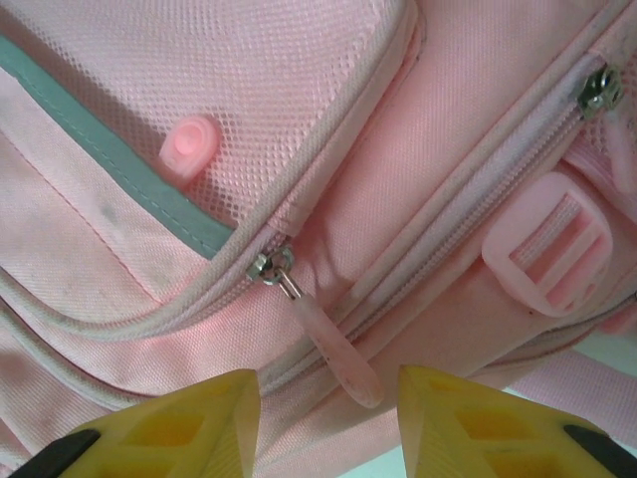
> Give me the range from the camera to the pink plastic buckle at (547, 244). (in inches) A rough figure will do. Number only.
4
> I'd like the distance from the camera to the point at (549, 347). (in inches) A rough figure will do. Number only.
5
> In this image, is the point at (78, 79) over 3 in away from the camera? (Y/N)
Y.
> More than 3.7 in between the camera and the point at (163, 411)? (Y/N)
N.
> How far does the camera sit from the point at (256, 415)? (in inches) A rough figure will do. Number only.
3
